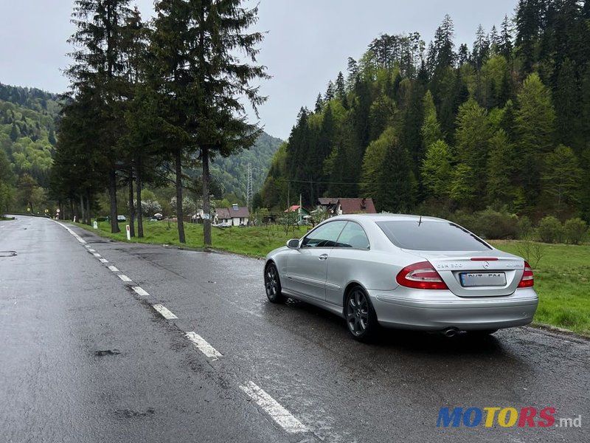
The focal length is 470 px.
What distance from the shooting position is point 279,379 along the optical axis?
4.39 meters

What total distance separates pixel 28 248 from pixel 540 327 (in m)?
20.8

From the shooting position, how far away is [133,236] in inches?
1231

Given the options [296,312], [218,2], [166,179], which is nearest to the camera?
[296,312]

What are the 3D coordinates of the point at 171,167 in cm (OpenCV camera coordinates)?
(-696, -305, 2620)

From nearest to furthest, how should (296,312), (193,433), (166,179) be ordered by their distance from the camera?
(193,433) < (296,312) < (166,179)

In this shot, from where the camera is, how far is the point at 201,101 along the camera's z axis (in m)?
20.1

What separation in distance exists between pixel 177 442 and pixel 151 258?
13542 mm

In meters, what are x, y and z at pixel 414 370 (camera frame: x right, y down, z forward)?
(1.20, 1.50, 4.70)

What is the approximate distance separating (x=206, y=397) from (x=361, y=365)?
5.49 feet

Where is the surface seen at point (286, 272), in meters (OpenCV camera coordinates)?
(-0.14, 0.83, 7.64)

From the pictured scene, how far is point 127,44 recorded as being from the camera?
2614 centimetres

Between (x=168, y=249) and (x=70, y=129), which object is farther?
(x=70, y=129)

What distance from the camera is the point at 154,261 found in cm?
1511

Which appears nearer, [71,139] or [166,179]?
[166,179]

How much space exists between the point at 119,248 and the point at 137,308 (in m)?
14.1

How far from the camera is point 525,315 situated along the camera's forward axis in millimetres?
5246

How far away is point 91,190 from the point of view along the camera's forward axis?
173 ft

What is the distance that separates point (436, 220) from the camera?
259 inches

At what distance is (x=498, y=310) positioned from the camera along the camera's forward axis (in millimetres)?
5078

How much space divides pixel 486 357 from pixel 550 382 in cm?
80

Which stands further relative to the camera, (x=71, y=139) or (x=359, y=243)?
(x=71, y=139)

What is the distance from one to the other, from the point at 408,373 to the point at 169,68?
753 inches
